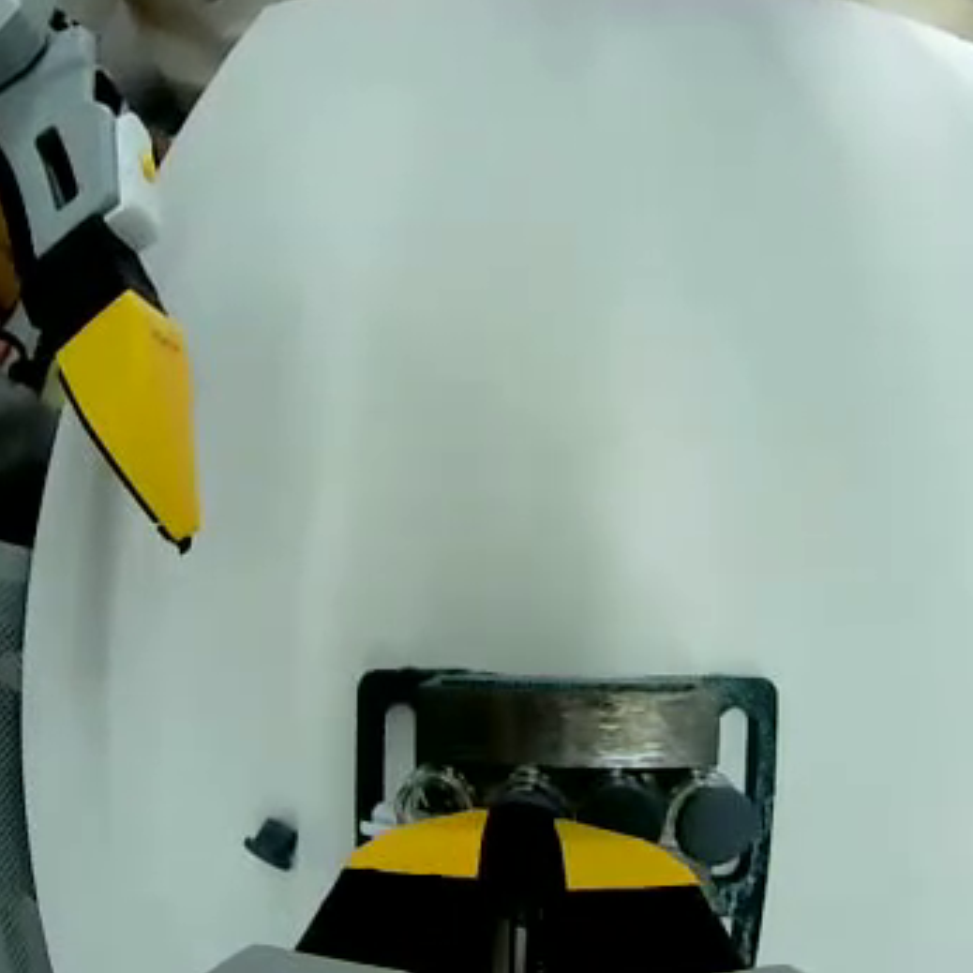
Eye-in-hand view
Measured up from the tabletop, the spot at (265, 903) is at 0.0 centimetres.
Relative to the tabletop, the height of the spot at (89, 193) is 13.9 centimetres.
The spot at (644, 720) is 4.4 centimetres above the tabletop.
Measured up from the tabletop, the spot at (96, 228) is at 13.5 centimetres.
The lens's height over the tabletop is 19.8 centimetres.
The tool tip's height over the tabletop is 6.2 centimetres.
